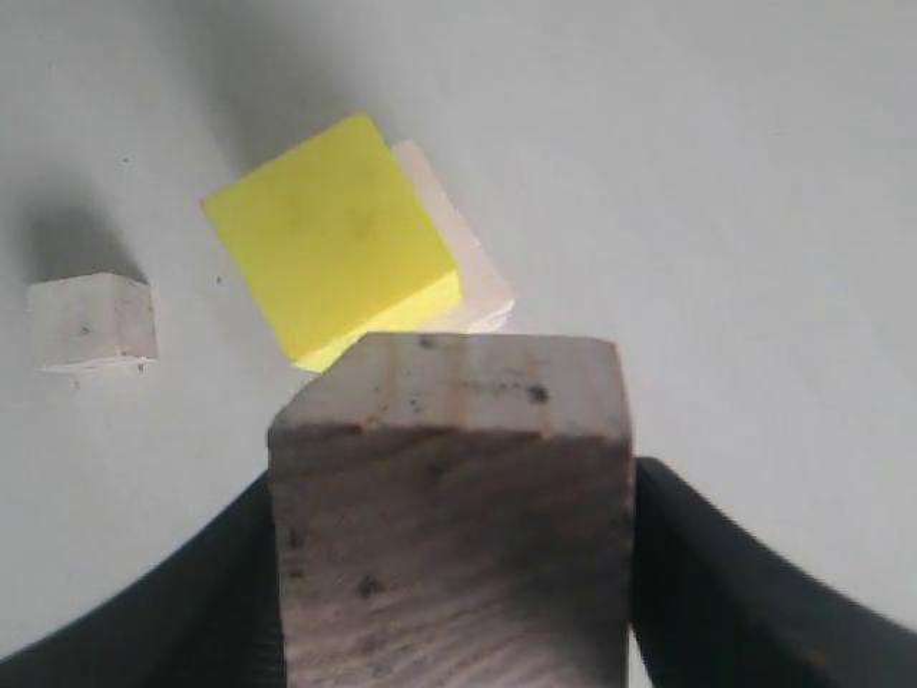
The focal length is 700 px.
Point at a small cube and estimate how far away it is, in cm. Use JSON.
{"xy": [90, 318], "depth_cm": 32.1}
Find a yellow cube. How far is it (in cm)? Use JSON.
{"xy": [330, 235], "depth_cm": 22.2}
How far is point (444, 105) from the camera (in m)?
0.375
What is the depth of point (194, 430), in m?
0.354
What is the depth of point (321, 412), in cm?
9.3
